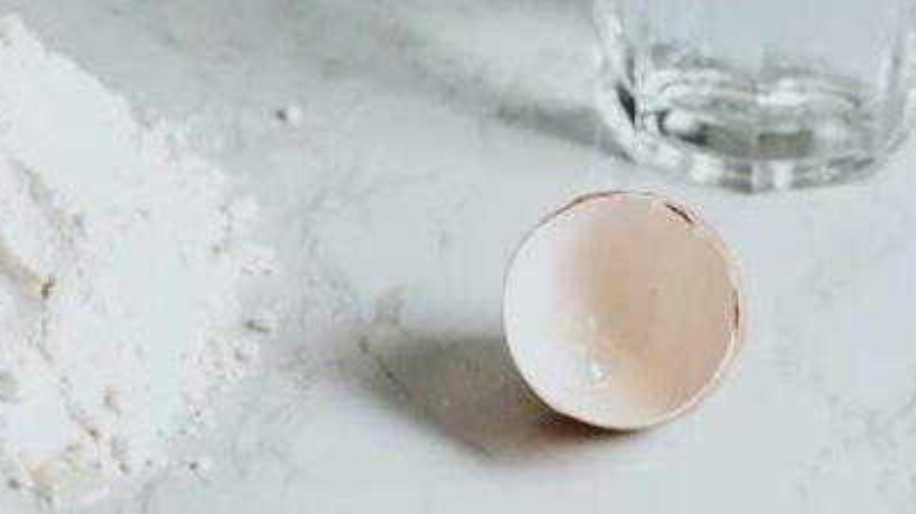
Not the length, the width: how wide is the eggshell on counter at <624, 310>? -> Roughly 0.043 metres.
What's the depth to the eggshell on counter at <624, 310>? -> Roughly 0.790 metres.
